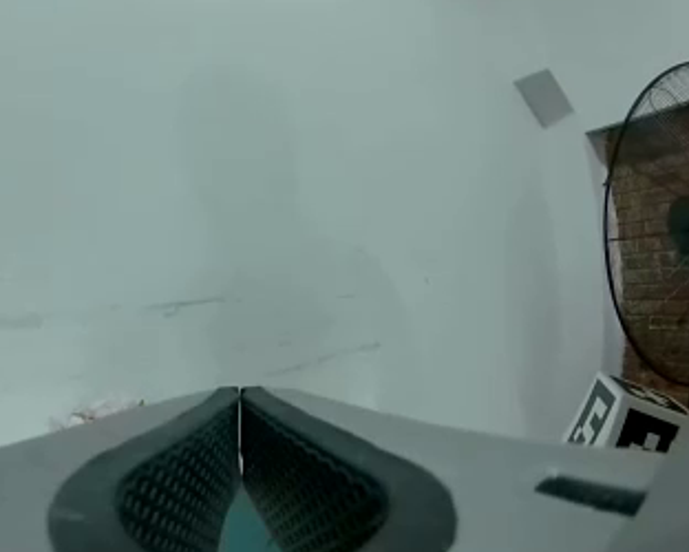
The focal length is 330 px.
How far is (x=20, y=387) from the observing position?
0.368 meters

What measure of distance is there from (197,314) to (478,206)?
2.679 feet

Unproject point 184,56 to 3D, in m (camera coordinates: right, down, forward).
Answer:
(-0.284, -0.424, 0.500)

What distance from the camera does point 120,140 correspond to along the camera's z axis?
0.445m

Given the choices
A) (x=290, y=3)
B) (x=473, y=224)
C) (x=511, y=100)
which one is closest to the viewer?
(x=290, y=3)

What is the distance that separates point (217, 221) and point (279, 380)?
32.5cm

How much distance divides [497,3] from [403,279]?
1.341 metres

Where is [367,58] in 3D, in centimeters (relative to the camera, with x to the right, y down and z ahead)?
(8.7, -53.8, 75.7)

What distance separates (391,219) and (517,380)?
750 millimetres

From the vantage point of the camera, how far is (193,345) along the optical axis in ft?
1.754

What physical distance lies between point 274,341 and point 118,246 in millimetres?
334

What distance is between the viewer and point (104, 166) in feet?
1.424

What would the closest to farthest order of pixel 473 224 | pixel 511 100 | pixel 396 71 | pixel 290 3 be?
pixel 290 3 < pixel 396 71 < pixel 473 224 < pixel 511 100

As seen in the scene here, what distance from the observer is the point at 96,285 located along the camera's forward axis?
43.8 cm

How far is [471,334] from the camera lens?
95.6 centimetres

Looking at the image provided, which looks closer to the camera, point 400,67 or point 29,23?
point 29,23

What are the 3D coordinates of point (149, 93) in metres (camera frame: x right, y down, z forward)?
(-0.335, -0.329, 0.468)

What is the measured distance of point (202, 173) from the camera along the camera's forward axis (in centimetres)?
53.2

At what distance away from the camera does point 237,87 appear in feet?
1.854

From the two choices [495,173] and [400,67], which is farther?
[495,173]

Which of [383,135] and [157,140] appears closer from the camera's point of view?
[157,140]

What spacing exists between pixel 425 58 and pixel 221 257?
82.4cm

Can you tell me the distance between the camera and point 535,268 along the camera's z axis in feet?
3.843
